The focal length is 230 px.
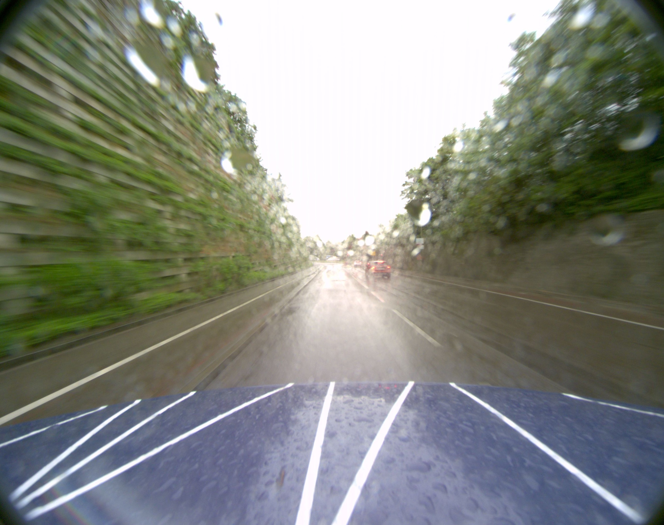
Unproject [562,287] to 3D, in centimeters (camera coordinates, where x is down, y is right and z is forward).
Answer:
(82, 831, 843)

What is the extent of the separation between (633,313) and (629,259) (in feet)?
5.18

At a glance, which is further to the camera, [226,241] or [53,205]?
[226,241]

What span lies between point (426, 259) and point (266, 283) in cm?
1733

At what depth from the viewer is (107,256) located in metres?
5.92

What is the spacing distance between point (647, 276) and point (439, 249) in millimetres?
15653

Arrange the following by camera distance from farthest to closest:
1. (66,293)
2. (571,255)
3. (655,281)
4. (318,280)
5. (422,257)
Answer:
1. (422,257)
2. (318,280)
3. (571,255)
4. (655,281)
5. (66,293)

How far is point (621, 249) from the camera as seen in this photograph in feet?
22.5

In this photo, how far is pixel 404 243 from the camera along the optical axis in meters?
38.1

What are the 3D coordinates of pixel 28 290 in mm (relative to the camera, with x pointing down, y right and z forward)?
(425, -5155, 3940)

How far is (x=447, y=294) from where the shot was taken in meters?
10.8

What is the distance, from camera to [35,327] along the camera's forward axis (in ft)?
14.2

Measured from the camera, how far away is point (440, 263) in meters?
20.7

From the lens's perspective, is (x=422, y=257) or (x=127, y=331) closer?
(x=127, y=331)

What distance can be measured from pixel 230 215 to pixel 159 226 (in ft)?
26.4

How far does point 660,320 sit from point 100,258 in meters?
13.4

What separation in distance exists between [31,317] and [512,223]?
15.9 meters

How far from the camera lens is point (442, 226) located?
23.5 meters

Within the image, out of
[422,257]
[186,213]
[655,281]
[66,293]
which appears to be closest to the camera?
[66,293]

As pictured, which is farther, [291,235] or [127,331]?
[291,235]

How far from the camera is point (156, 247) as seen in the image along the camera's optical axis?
828 centimetres

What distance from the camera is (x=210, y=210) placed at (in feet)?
42.3

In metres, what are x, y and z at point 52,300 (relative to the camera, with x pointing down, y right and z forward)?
(0.61, -4.87, 4.04)
